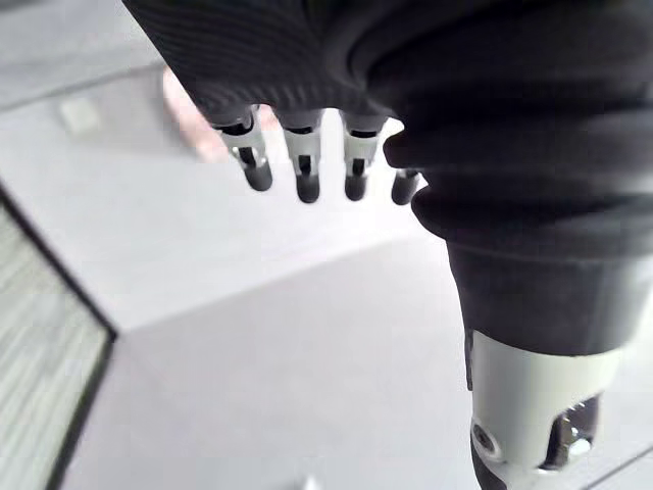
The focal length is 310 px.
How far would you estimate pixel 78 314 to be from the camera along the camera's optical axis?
3.990ft

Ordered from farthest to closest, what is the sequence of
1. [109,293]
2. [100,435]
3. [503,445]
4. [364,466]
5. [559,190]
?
[109,293]
[100,435]
[364,466]
[503,445]
[559,190]

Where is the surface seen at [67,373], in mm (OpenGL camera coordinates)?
(-920, -402, -1063)

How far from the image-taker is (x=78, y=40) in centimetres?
90.8

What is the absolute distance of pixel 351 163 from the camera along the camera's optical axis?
0.478 ft

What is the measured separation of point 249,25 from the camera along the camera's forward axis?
6.3 cm

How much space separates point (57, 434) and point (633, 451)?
1528 mm

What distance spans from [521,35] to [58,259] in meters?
1.572

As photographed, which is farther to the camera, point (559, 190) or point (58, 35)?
point (58, 35)

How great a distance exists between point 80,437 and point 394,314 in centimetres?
108.7

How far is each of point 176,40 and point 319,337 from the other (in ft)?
3.607

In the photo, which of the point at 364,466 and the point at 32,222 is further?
the point at 32,222

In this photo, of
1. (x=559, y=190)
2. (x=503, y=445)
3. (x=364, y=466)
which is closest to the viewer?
(x=559, y=190)

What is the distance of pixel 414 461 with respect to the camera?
2.428ft

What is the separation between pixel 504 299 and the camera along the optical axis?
6.6 centimetres

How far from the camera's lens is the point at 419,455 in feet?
2.456

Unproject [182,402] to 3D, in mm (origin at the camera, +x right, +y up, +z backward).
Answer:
(-494, -472, -999)

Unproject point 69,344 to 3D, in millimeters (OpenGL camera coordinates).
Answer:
(-959, -320, -1119)

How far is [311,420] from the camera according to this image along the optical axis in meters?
0.871

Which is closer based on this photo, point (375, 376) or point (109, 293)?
point (375, 376)

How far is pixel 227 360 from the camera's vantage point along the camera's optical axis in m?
1.106

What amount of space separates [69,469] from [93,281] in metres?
0.669
